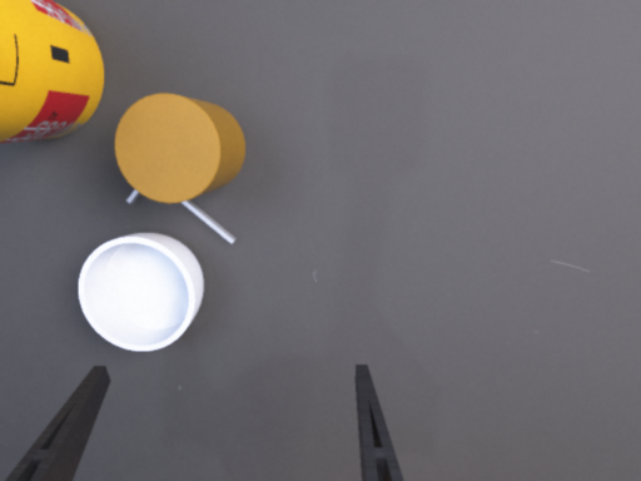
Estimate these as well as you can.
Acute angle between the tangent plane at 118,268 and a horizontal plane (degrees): 0
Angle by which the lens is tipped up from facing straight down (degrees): 12
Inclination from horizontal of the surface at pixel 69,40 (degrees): 87
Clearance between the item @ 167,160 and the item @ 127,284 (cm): 1.9
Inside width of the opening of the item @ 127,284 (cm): 4.0
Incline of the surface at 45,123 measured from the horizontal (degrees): 87
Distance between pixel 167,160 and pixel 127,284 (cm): 6.8
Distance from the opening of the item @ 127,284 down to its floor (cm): 1.4
